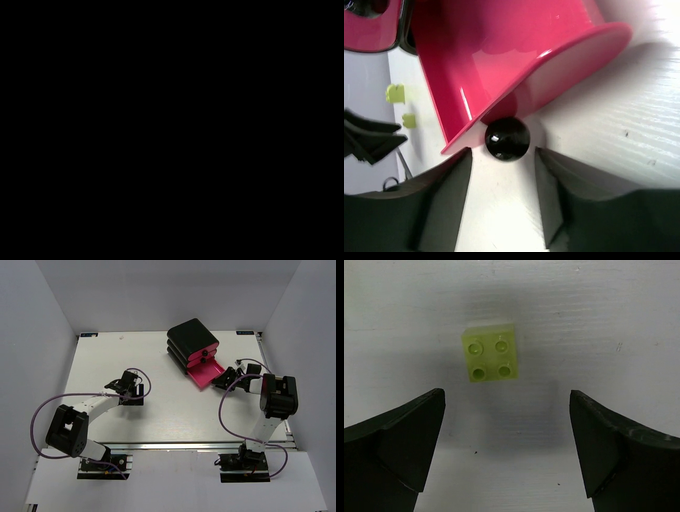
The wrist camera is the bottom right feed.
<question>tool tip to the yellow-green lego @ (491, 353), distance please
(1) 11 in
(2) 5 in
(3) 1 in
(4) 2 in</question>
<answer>(3)</answer>
